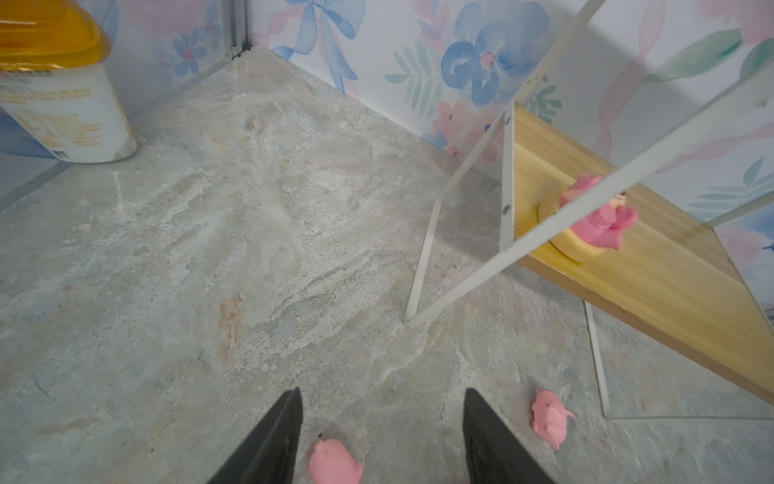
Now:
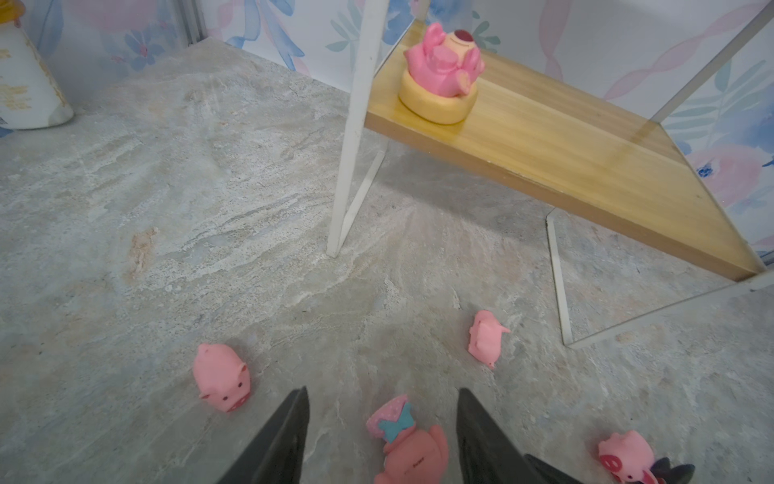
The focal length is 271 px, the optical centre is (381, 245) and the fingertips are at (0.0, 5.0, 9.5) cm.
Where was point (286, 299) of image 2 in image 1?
[373, 377]
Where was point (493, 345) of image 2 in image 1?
[560, 430]
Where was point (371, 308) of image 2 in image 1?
[448, 384]
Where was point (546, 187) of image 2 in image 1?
[667, 334]
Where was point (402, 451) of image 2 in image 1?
out of view
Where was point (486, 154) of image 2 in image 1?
[620, 298]
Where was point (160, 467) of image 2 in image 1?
out of view
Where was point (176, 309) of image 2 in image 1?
[275, 391]
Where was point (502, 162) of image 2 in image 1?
[633, 308]
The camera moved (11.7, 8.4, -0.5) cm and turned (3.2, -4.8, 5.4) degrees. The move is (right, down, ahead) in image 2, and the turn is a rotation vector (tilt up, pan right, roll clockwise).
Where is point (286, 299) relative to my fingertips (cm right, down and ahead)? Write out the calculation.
Match in image 1: (373, 377)
Lens distortion: small
With the camera's turn undone = (373, 377) rotated by (-3.2, 4.8, -5.4) degrees = (409, 396)
Shift in x = 409 - 286 = 123 px
Pixels from centre = 409 - 381 = 28 px
Depth = (focal length * move right - pixels from centre * move ahead) / shift = (271 * 11.7 - 28 * (-0.5)) / 123 = (3170.7 - (-14)) / 123 = 3184.7 / 123 = 25.9 cm
Right of the camera ~ -9.1 cm
Down from the camera ~ 4.8 cm
Offset = (right, down, depth) - fingertips = (-9.1, 4.8, 25.9) - (0.0, 5.0, 9.5) = (-9.1, -0.2, 16.4) cm
Is that point where the fingertips would close? no
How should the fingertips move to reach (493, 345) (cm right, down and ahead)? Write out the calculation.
Match in image 1: (560, 430)
Lens distortion: small
With the camera's turn undone = (560, 430) rotated by (-3.2, 4.8, -5.4) degrees = (623, 446)
Shift in x = 623 - 493 = 130 px
Pixels from centre = 623 - 381 = 242 px
Depth = (focal length * move right - pixels from centre * move ahead) / shift = (271 * 11.7 - 242 * (-0.5)) / 130 = (3170.7 - (-121)) / 130 = 3291.7 / 130 = 25.3 cm
Right of the camera ~ 10.5 cm
Down from the camera ~ 8.7 cm
Offset = (right, down, depth) - fingertips = (10.5, 8.7, 25.3) - (0.0, 5.0, 9.5) = (10.5, 3.7, 15.8) cm
Is that point where the fingertips would close? no
